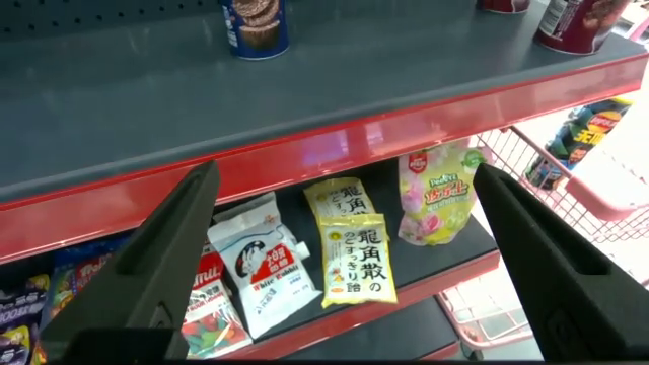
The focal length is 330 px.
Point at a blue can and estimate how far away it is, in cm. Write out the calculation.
Location: (256, 16)
Opposite edges: (227, 31), (286, 26)
Size in the image = sqrt((286 - 227)**2 + (31 - 26)**2) = 59 px
True size ~ 6.1 cm
Depth = focal length * true size / size in the image = 330 * 6.1 / 59 = 34.1 cm
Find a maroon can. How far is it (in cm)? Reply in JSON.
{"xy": [578, 21], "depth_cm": 33.1}
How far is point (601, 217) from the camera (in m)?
0.485
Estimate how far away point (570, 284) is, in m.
0.079
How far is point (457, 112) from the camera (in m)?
0.297
